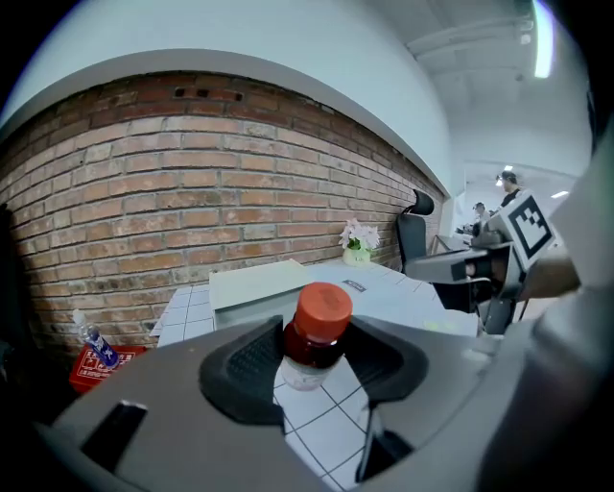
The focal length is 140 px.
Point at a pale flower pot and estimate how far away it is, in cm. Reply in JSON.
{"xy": [352, 257], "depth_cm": 62.3}
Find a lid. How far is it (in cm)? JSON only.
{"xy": [322, 315], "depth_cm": 6.8}
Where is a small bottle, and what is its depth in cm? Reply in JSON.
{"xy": [312, 337], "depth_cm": 7.2}
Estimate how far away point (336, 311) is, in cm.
7.1
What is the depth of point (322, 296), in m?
0.079
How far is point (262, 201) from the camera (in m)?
0.470
